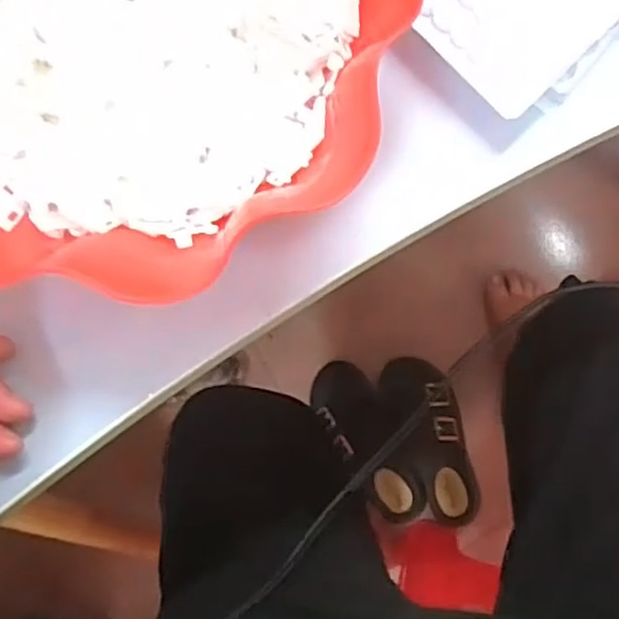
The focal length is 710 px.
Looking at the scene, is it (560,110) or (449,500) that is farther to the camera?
(449,500)

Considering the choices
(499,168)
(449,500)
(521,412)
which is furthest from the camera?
(449,500)

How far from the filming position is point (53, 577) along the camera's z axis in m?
0.95

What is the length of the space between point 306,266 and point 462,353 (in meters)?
0.73

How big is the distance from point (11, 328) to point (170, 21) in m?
0.16

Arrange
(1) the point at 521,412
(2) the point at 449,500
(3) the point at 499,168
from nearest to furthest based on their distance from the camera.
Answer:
(3) the point at 499,168 < (1) the point at 521,412 < (2) the point at 449,500

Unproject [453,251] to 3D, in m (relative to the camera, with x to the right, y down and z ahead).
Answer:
(0.210, -0.082, 0.996)

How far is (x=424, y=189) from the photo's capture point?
32.6cm

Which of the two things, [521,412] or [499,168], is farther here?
[521,412]

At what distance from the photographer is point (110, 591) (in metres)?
1.00

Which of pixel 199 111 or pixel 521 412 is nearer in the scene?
pixel 199 111

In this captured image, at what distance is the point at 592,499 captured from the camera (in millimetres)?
444

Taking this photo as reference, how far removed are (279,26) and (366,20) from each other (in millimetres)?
42

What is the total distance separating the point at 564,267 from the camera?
3.406 ft

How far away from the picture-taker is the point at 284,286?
13.25 inches

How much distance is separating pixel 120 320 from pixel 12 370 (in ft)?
0.17

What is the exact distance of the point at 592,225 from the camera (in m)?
1.00

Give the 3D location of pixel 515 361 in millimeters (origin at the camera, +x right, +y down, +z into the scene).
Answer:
(170, 43, 556)

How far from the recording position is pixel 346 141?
29.6 centimetres

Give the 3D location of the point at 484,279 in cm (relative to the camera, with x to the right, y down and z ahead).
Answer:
(25.9, -4.2, 100.9)

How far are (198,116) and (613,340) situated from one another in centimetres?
33.3

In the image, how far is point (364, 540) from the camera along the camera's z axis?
493 millimetres

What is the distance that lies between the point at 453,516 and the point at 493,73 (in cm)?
72.6
